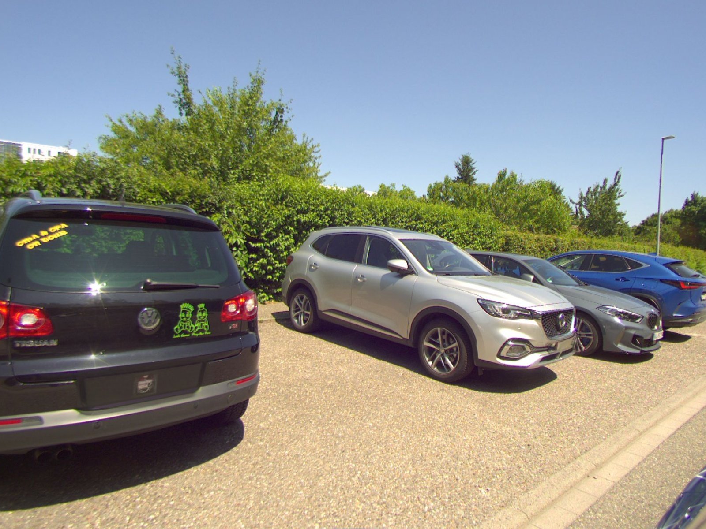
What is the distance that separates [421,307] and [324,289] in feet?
6.16

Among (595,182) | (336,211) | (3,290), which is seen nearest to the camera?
(3,290)

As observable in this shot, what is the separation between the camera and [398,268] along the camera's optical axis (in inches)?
210

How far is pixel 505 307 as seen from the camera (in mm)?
4577

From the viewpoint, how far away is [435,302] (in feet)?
16.2

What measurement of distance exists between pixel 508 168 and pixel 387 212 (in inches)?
368

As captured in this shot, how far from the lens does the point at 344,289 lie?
242 inches

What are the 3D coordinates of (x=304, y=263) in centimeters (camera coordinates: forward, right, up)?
(687, -76, 2)

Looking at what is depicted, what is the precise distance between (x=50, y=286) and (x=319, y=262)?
4.49 m

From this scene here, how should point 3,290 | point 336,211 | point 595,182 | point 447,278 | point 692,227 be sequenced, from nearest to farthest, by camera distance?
point 3,290 < point 447,278 < point 336,211 < point 595,182 < point 692,227

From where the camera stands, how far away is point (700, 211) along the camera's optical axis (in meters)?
71.7

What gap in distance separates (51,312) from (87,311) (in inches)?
9.0

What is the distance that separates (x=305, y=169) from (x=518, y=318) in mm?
9822

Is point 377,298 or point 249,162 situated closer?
point 377,298

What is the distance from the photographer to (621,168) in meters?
27.5

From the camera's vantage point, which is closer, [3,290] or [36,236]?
[3,290]

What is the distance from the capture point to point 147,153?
10252 millimetres

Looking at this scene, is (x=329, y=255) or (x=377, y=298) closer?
(x=377, y=298)

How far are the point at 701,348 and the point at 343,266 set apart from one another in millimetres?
6529

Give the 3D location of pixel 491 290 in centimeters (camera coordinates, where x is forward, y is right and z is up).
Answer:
(468, 149, -27)

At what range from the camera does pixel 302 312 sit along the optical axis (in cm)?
692

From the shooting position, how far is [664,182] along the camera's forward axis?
25.4 m

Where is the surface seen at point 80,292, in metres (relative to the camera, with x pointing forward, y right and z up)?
(2.15, -1.33, -0.13)
